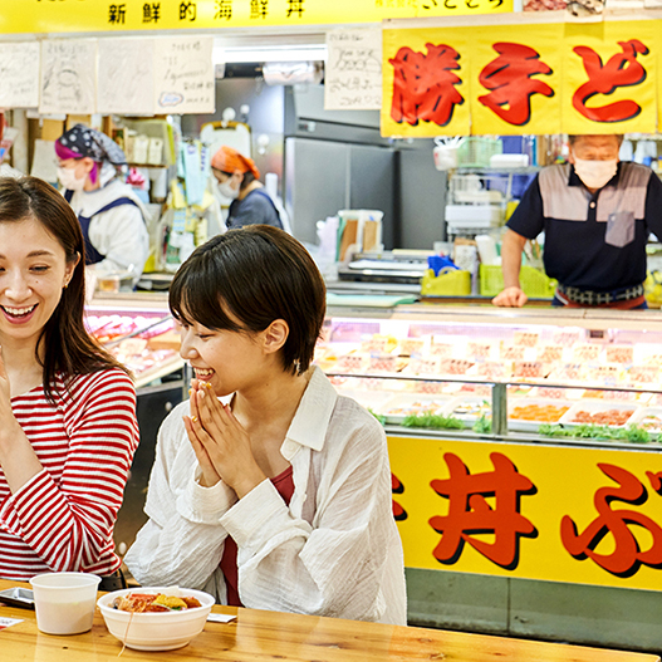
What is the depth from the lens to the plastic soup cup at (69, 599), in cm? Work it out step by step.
Edges: (29, 581), (99, 581)
True size across the view ≈ 11.3 cm
Apparent size = 99 − 29 = 70 px
Focal length ≈ 1150 px
Depth = focal length × true size ÷ apparent size = 1150 × 11.3 ÷ 70 = 185.6 cm
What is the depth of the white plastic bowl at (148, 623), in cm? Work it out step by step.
Edges: (97, 604), (214, 604)
True size across the view ≈ 18.1 cm
Apparent size = 214 − 97 = 117 px
Depth = focal length × true size ÷ apparent size = 1150 × 18.1 ÷ 117 = 177.9 cm
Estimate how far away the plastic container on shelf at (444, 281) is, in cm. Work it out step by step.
Edges: (421, 281), (471, 281)
True size across the view ≈ 30.1 cm
Apparent size = 471 − 421 = 50 px
Depth = focal length × true size ÷ apparent size = 1150 × 30.1 ÷ 50 = 692.3 cm
